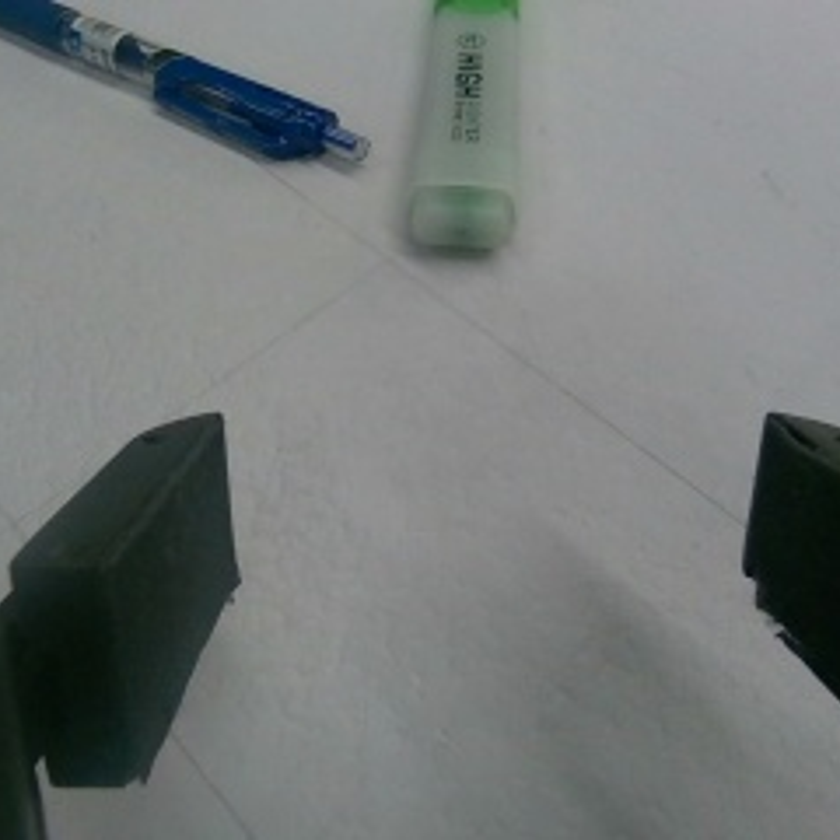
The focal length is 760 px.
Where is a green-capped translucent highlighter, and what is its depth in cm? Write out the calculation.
Location: (470, 117)
Edge pixels: (419, 121), (516, 129)
Apparent size = √((516 - 419)² + (129 - 121)²) = 97 px
Physical size ≈ 2.3 cm
Distance = focal length × physical size / apparent size = 760 × 2.3 / 97 = 18.0 cm
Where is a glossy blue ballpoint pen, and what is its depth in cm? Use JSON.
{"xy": [173, 78], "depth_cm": 19.2}
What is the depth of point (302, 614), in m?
0.13
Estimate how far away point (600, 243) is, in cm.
17.4
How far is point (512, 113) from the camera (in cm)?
18.1
